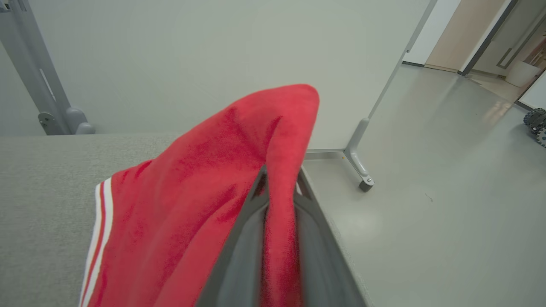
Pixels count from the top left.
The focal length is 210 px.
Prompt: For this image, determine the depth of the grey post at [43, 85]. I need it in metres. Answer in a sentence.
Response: From the viewpoint of this photo, the grey post at [43, 85] is 0.482 metres away.

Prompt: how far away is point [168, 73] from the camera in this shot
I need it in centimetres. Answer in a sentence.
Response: The range from the camera to point [168, 73] is 55.1 centimetres.

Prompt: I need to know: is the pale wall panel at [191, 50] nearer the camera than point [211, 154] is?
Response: no

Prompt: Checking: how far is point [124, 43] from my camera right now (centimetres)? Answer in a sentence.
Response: The range from the camera to point [124, 43] is 48.2 centimetres.

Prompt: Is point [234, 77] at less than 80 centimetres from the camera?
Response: yes

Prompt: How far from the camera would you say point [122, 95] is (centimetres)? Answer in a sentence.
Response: From the viewpoint of this photo, point [122, 95] is 55.6 centimetres away.

